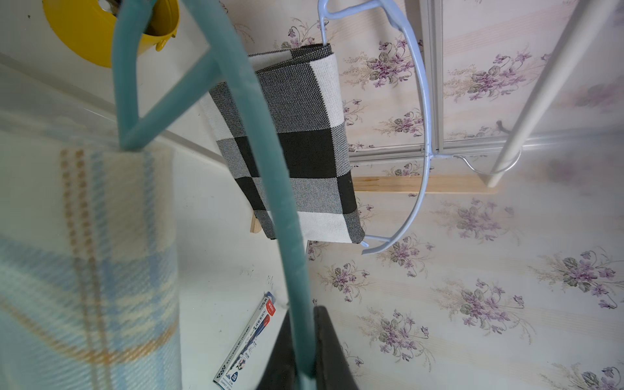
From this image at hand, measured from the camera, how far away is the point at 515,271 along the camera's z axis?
55.3 cm

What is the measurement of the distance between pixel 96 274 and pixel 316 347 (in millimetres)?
88

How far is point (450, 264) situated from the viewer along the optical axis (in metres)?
0.62

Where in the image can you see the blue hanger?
(425, 101)

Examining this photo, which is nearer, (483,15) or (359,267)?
(483,15)

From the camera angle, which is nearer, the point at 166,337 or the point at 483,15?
the point at 166,337

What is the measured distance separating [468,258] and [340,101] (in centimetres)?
59.5

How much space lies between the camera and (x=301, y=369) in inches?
2.66

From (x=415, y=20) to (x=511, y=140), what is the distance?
31.5 centimetres

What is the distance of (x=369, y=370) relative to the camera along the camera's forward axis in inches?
24.93

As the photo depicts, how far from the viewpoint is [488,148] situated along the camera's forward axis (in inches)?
25.34

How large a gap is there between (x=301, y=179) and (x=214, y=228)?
21.0 centimetres

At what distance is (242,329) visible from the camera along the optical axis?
50.0 centimetres

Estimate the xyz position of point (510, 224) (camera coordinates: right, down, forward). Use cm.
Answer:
(54.4, 8.0, 58.6)

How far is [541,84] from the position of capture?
143mm

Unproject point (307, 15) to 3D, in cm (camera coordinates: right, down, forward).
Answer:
(-0.1, -32.4, 42.7)

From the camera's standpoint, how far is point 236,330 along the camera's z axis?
0.48 m

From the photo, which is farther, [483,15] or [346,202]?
[483,15]
